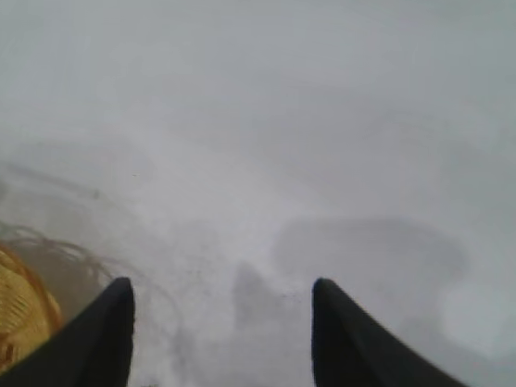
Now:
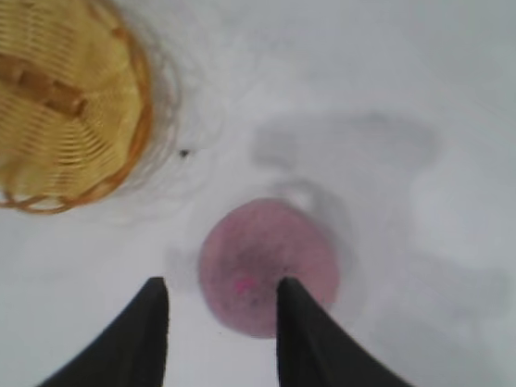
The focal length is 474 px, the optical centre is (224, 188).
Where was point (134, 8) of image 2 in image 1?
[50, 245]
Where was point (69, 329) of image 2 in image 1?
out of view
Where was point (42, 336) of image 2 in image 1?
out of view
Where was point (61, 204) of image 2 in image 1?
out of view
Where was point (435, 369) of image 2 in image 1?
out of view
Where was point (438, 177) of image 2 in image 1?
hidden
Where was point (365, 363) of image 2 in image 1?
on the gripper
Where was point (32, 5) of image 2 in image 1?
out of view
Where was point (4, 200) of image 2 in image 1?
out of view
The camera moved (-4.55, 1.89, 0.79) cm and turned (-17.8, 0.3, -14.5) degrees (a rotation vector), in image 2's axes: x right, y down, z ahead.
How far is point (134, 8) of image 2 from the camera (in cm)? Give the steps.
Match in image 1: (50, 245)
Lens distortion: small
Without the rotation = (50, 245) rotated by (17.8, -0.3, 14.5) degrees = (53, 50)
Shift in x = 53 - 134 = -81 px
Pixels from centre = 53 - 224 = -171 px
Depth = (focal length * move right - pixels from centre * move ahead) / shift = (474 * (-4.55) - (-171) * 0.79) / (-81) = (-2156.7 - (-135.09)) / (-81) = -2021.61 / (-81) = 25.0 cm
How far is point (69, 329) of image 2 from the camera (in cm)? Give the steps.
Match in image 1: out of view, so can't triangulate
Estimated depth ~ 26.8 cm
